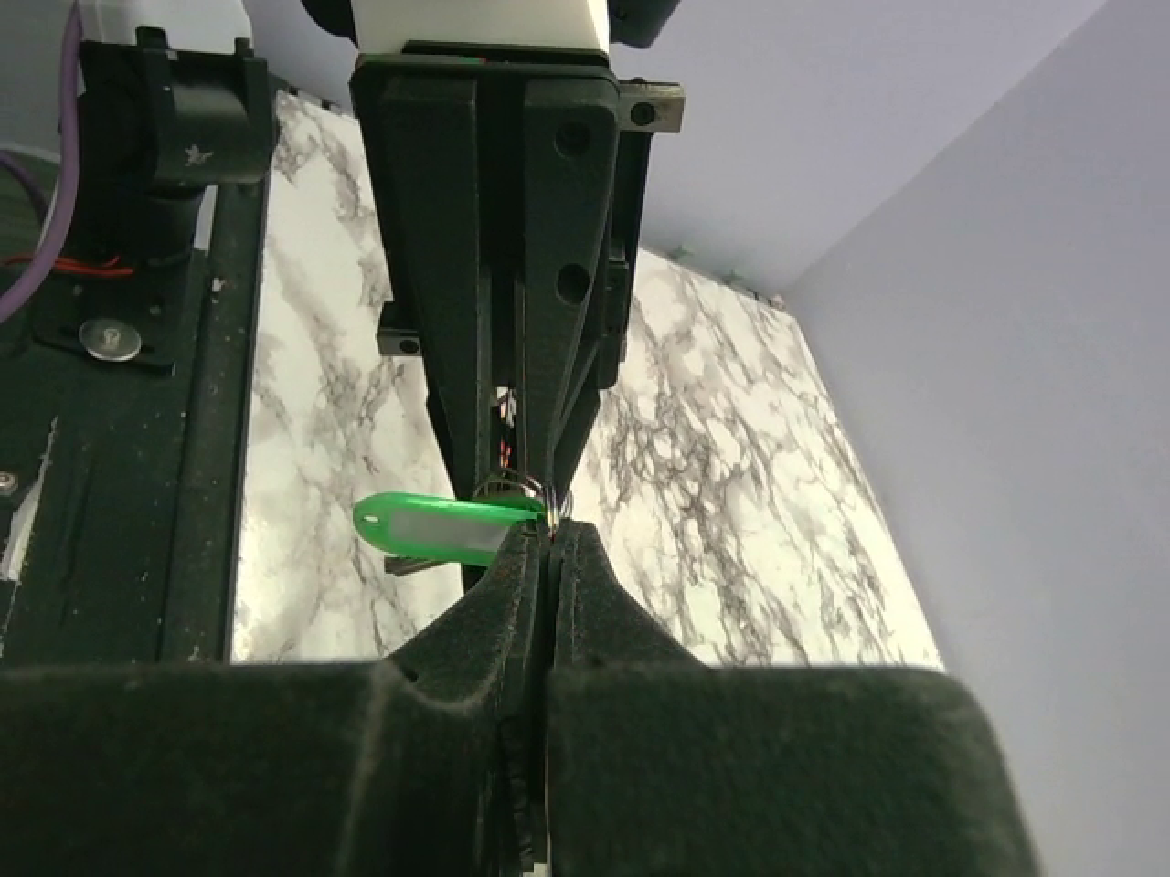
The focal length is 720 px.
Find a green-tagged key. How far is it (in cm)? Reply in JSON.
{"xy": [408, 525], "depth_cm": 14.5}
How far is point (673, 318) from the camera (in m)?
0.81
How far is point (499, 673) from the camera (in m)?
0.07
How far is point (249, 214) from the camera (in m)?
0.53
